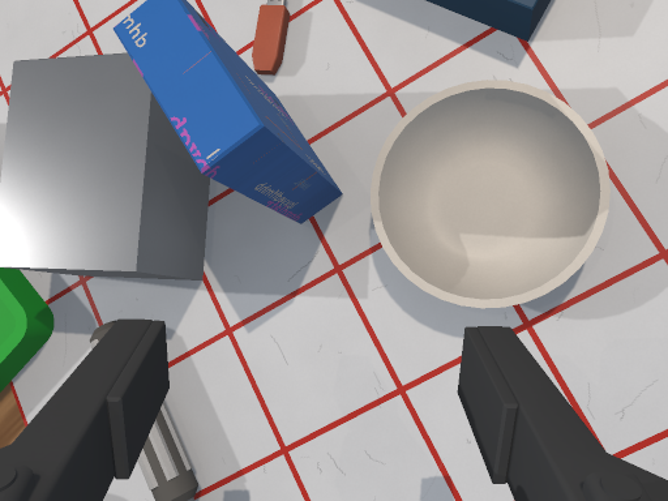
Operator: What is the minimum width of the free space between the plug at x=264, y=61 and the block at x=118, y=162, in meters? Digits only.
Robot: 0.022
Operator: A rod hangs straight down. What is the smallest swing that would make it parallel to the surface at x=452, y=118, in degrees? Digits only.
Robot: 36
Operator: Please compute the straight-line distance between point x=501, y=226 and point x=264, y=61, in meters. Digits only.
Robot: 0.118
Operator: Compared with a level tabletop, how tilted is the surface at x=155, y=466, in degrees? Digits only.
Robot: 7
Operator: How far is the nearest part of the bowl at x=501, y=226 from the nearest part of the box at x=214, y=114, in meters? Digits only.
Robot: 0.016
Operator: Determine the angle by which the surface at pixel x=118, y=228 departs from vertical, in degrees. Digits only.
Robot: 90
